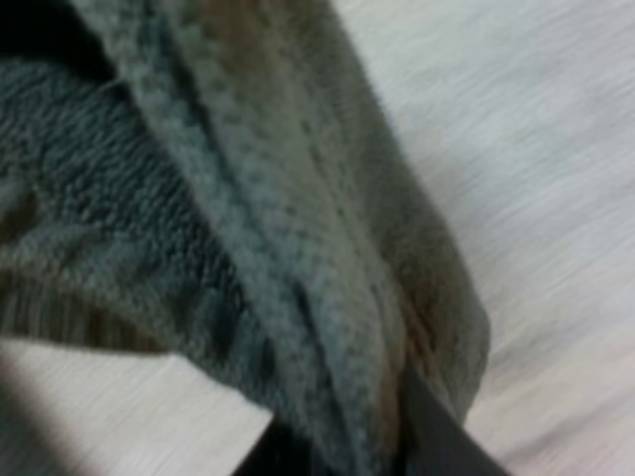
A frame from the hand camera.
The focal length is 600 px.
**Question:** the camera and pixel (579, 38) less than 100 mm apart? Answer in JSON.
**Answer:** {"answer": false}

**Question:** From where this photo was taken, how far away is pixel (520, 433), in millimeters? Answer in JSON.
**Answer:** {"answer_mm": 262}

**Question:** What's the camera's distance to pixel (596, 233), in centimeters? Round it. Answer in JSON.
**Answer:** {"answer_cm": 25}

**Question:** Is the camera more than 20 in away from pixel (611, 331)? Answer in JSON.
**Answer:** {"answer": false}

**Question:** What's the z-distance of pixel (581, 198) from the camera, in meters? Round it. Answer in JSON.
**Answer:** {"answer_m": 0.25}

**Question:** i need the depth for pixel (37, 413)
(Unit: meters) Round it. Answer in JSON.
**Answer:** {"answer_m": 0.23}

